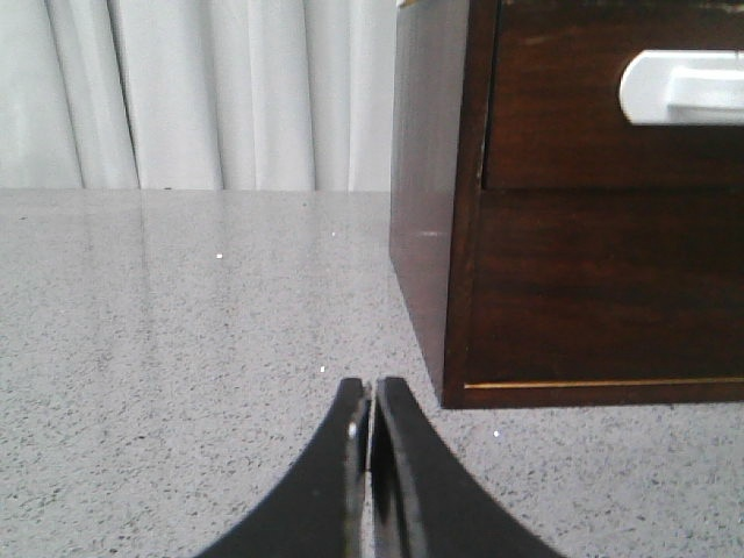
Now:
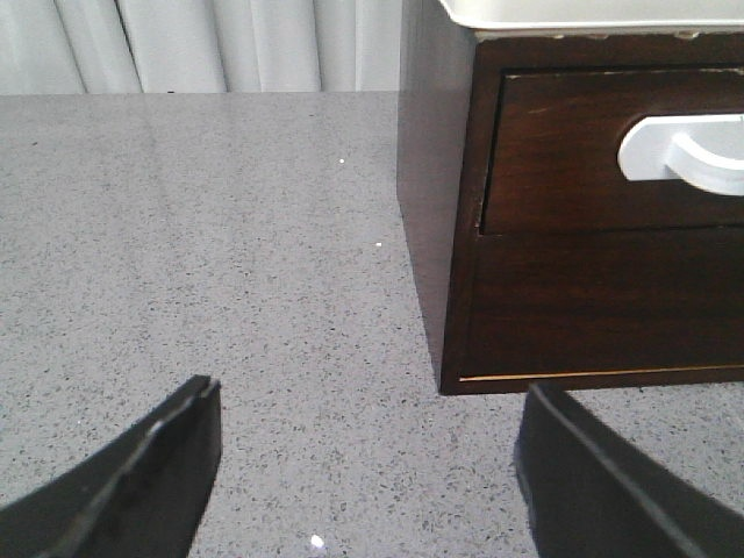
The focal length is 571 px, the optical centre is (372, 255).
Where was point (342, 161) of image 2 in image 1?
[334, 233]
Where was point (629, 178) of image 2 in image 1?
[632, 121]
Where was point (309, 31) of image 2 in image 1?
[306, 134]
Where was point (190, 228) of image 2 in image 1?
[170, 276]
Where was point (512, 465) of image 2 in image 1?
[532, 473]
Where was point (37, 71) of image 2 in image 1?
[38, 165]
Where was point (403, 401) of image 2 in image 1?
hidden
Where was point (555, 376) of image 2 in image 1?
[571, 385]
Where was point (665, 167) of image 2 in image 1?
[668, 107]
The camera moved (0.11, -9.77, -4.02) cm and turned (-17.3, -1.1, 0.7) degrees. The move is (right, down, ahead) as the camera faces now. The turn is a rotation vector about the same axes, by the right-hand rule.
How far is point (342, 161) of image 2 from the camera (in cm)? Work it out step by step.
In image 1: (334, 233)
Lens distortion: small
With the camera's turn undone = (334, 233) rotated by (17.3, 1.1, -0.7) degrees = (342, 53)
Disparity in y = 53 − 161 = -108 px
Pixels from centre = 53 − 255 = -202 px
Depth = (focal length × move down − pixels from centre × move ahead) ÷ disparity = (571 × (-9.77) − (-202) × (-4.02)) ÷ (-108) = (-5578.67 − 812.04) ÷ (-108) = -6390.71 ÷ (-108) = 59.2 cm
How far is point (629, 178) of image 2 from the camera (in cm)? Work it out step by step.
In image 1: (632, 121)
Lens distortion: small
With the camera's turn undone = (632, 121) rotated by (17.3, 1.1, -0.7) degrees = (678, -88)
Disparity in y = -88 − 178 = -266 px
Pixels from centre = -88 − 255 = -343 px
Depth = (focal length × move down − pixels from centre × move ahead) ÷ disparity = (571 × (-9.77) − (-343) × (-4.02)) ÷ (-266) = (-5578.67 − 1378.86) ÷ (-266) = -6957.53 ÷ (-266) = 26.2 cm
